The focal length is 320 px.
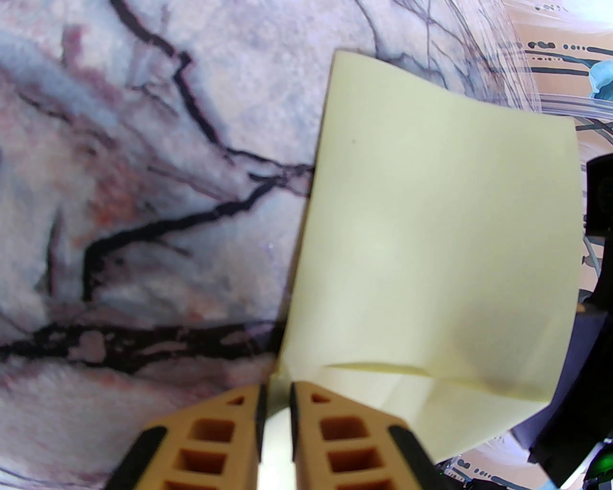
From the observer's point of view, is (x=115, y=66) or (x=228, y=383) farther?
(x=228, y=383)

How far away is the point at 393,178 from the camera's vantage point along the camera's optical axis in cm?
9.7

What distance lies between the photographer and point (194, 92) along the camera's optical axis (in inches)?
2.59

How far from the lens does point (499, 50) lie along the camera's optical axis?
0.215 metres

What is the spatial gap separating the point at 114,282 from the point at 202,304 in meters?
0.023

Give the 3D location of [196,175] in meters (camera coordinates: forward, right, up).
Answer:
(0.070, -0.018, 0.014)

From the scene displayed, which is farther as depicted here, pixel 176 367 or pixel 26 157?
pixel 176 367

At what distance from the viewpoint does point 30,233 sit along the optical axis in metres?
0.049

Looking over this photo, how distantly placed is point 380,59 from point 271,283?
0.089 m

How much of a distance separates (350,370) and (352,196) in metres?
0.060

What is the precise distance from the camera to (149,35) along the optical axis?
0.056 metres

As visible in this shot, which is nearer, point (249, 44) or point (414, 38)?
point (249, 44)

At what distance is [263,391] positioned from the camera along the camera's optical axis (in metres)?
0.085

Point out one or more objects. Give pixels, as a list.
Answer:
- sheet (432,239)

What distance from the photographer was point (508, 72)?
23.6cm

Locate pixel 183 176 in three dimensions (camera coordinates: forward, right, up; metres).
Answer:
(0.068, -0.021, 0.013)

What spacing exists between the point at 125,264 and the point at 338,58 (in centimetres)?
8.6

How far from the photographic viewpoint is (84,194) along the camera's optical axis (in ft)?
0.183
